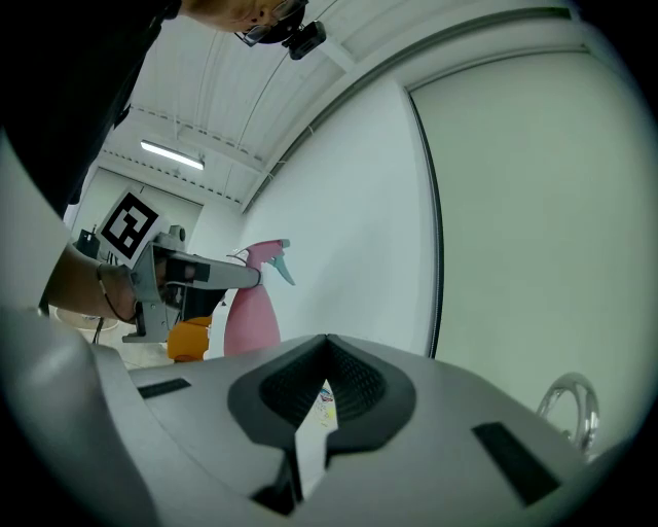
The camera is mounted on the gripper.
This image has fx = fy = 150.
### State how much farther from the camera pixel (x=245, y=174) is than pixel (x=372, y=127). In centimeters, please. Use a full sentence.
From the viewpoint, pixel (x=245, y=174) is farther than pixel (x=372, y=127) by approximately 188.8 cm.

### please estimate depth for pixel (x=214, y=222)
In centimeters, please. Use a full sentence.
The z-distance from the camera to pixel (x=214, y=222) is 330.2 cm.

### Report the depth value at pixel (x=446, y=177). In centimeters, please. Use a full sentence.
By my estimate, pixel (x=446, y=177) is 43.6 cm from the camera.

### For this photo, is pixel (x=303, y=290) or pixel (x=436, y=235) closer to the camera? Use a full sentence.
Of the two, pixel (x=303, y=290) and pixel (x=436, y=235), the one nearest the camera is pixel (x=436, y=235).

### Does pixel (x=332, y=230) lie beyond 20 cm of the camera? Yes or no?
yes

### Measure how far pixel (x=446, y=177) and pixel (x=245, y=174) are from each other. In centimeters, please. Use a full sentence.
The straight-line distance between pixel (x=446, y=177) and pixel (x=245, y=174) is 320.2 cm.

